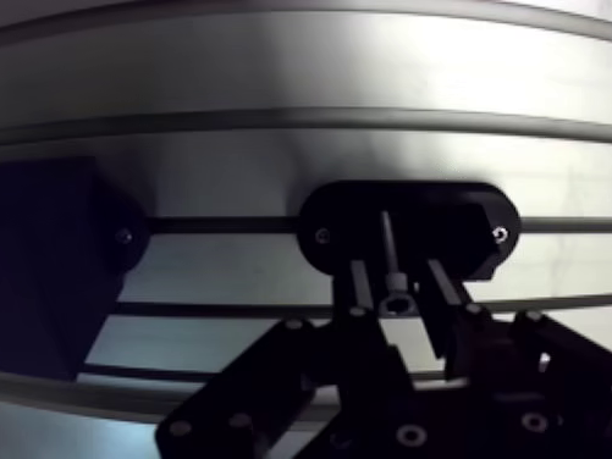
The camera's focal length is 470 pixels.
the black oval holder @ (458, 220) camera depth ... 7.7 in.
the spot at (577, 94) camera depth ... 7.2 in.
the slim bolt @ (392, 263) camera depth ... 7.1 in.
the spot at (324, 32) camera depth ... 6.9 in.
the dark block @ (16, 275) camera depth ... 5.8 in.
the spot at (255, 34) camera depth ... 6.9 in.
